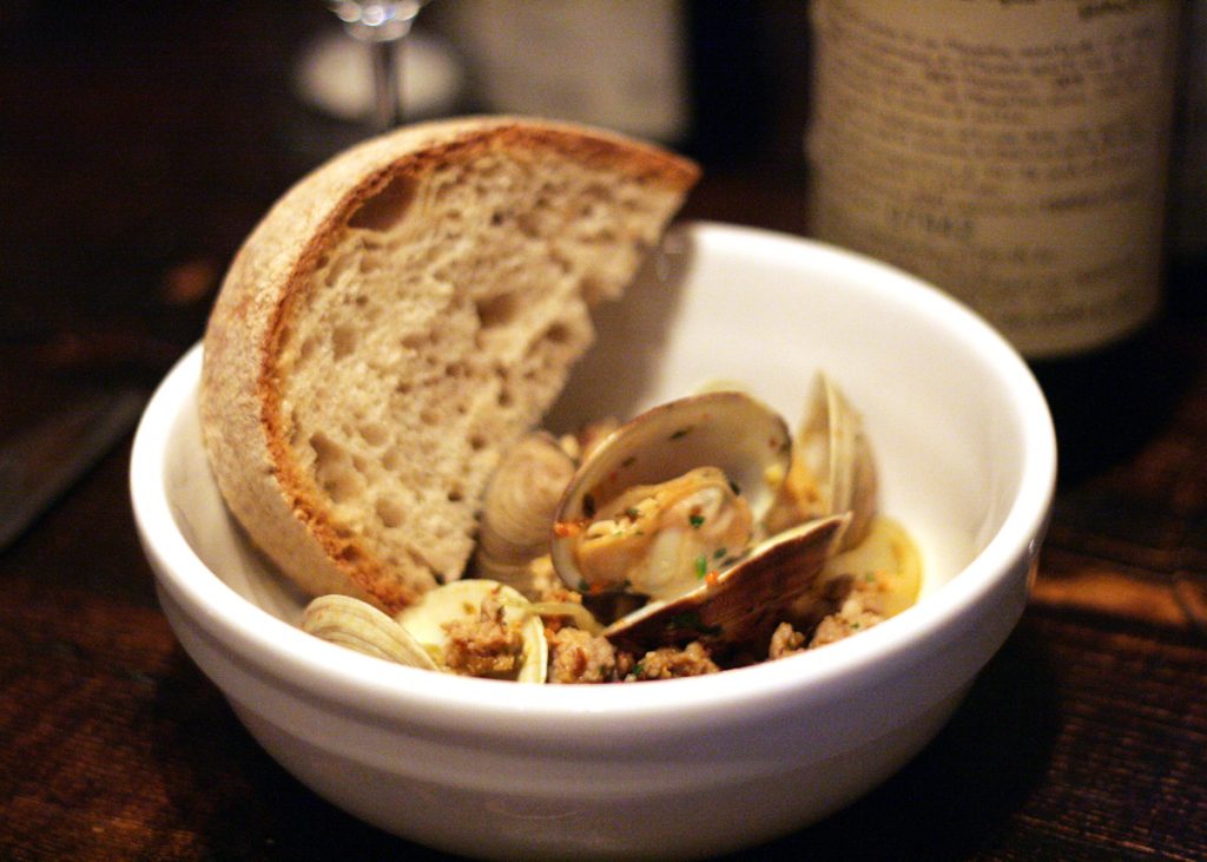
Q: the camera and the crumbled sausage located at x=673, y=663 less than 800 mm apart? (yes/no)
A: Yes
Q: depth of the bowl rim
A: 314 mm
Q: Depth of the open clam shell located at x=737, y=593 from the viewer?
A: 358 mm
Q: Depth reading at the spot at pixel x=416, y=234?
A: 400 mm
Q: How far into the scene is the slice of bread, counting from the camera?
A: 402 mm
